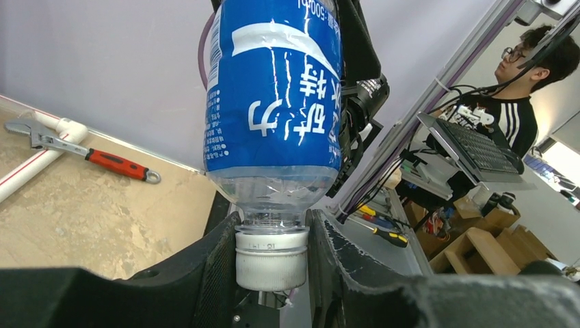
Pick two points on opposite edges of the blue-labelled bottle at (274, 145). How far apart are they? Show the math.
True size: about 5.4 cm
Opposite edges: (204, 144), (339, 146)
Size in pixels = sqrt((339 - 204)^2 + (146 - 144)^2) = 135 px
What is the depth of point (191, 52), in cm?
59.0
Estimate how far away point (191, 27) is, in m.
0.564
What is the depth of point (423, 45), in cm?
57.8
